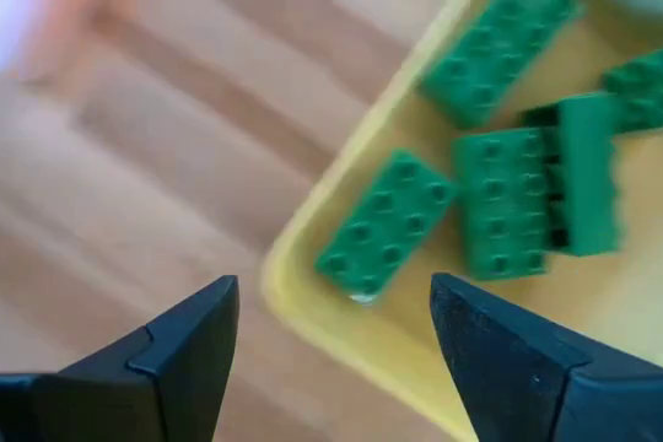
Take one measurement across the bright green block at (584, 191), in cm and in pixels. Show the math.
Actual span ≈ 6.3 cm
Edges: (567, 99), (596, 253)
Apparent span = √((596 - 567)² + (253 - 99)²) = 157 px
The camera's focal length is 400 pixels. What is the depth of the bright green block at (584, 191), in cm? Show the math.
Distance from the camera = focal length · actual span / apparent span = 400 · 6.3 / 157 = 16.1 cm
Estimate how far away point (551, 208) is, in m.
0.165
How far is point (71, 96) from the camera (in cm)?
18.6
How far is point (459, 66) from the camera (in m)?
0.160
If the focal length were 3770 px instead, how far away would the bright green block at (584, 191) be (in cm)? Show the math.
Distance from the camera = focal length · actual span / apparent span = 3770 · 6.3 / 157 = 151.3 cm
